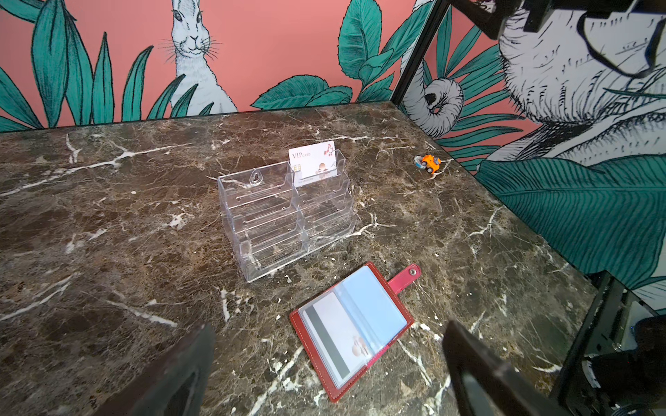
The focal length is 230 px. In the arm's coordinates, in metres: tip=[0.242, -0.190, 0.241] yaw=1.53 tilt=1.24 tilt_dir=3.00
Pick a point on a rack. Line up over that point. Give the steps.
Rack: at (255, 201)
Where the gripper would land: (272, 399)
Error right in the image: about -0.062 m
Error up in the image: about 0.198 m
Image right, in the arm's axes = (cos(yaw), sin(yaw)) = (cos(1.53), sin(1.53)) = (0.041, 0.999)
Image up, in the arm's axes = (-sin(yaw), cos(yaw)) = (-0.999, 0.041)
Move = error right * image right + error up * image up = -0.062 * (0.041, 0.999) + 0.198 * (-0.999, 0.041) = (-0.200, -0.054) m
Goal = tip + move = (0.242, -0.190) + (-0.200, -0.054) = (0.042, -0.244) m
Length of the move = sqrt((-0.200)^2 + (-0.054)^2) = 0.207 m
Lined up before the move (within 0.02 m)? 0.207 >= 0.02, so no
